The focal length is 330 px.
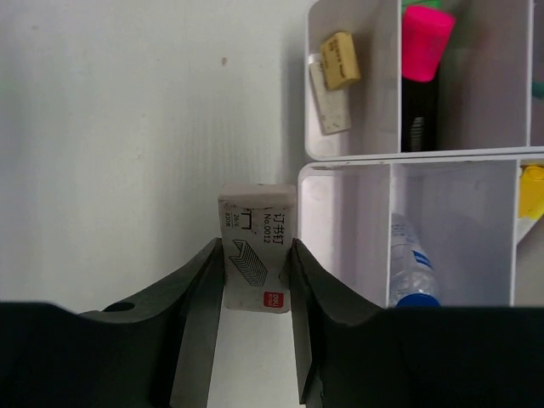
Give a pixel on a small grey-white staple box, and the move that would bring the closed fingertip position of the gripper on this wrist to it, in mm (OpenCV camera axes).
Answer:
(257,223), offset (1, -11, -23)

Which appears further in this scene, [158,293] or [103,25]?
[103,25]

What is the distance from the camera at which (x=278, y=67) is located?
0.870 feet

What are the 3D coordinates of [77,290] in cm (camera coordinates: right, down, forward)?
(-16.8, 7.0, 28.5)

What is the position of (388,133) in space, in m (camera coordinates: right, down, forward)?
(0.066, -0.043, 0.190)

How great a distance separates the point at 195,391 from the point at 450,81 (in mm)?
231

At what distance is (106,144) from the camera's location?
0.911 ft

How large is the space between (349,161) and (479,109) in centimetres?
7.8

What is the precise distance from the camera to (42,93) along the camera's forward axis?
0.919 feet

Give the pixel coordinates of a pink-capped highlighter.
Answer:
[427,42]

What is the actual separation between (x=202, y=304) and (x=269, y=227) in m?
0.039

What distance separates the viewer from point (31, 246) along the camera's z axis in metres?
0.286

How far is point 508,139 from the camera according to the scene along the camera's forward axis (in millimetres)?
158

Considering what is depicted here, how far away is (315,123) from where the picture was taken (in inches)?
10.31

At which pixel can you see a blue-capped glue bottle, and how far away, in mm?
[412, 263], 189 mm

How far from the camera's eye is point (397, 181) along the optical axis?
25.8cm

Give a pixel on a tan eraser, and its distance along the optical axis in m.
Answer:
(340, 59), 0.226 m

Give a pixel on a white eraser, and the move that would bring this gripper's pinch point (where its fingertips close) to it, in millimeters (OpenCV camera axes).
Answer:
(330, 102), offset (50, -97, 101)

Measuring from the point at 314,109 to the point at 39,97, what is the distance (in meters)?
0.233

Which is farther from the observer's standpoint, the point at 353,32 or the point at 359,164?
the point at 353,32

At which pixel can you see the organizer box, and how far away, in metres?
(340, 166), 0.190 metres

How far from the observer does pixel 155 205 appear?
277mm

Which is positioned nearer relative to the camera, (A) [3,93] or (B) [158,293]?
(B) [158,293]
